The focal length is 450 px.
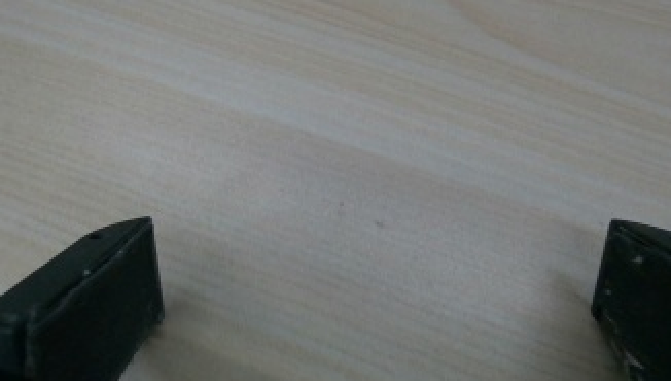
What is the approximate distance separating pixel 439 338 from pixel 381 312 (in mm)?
14

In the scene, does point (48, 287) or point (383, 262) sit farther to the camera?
point (383, 262)

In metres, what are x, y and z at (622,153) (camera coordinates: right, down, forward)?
(0.077, -0.010, 0.119)

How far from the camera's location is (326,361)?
93 mm

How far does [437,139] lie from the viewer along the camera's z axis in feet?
0.393

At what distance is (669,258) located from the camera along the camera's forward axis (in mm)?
71

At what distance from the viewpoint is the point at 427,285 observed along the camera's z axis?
10.1cm

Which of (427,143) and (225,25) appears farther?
(225,25)

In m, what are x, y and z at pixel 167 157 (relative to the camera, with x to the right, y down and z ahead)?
(-0.044, -0.008, 0.116)

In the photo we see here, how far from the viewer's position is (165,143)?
118mm

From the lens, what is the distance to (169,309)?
9.8 centimetres

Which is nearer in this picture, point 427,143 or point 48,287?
point 48,287

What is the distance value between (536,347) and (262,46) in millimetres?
109

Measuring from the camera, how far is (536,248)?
106 millimetres

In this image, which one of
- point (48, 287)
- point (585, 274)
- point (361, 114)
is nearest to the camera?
point (48, 287)

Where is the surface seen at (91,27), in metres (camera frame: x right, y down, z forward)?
(-0.075, -0.050, 0.139)

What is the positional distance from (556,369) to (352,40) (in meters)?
0.103

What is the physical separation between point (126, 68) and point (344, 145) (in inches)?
2.70

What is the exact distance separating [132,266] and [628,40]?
0.502 ft

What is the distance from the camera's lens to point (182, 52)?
0.440ft

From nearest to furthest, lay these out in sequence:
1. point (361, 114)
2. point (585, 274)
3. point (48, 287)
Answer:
point (48, 287) → point (585, 274) → point (361, 114)

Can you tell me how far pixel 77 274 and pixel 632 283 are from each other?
0.299ft

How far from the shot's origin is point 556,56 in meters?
0.135
